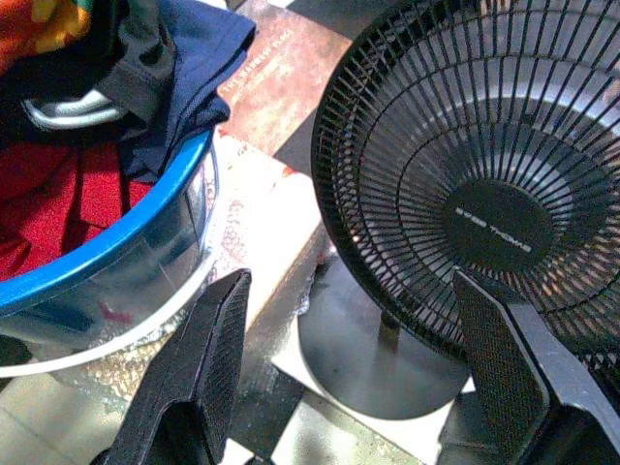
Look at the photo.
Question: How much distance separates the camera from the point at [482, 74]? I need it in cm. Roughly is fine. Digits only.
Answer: 24

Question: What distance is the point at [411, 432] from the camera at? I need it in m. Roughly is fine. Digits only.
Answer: 0.61

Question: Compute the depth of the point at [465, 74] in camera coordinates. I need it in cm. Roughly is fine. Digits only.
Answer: 25

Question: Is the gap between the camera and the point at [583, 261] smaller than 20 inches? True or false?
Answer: True

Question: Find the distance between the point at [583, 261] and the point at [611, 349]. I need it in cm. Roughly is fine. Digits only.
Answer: 6

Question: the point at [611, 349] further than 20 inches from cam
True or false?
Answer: False

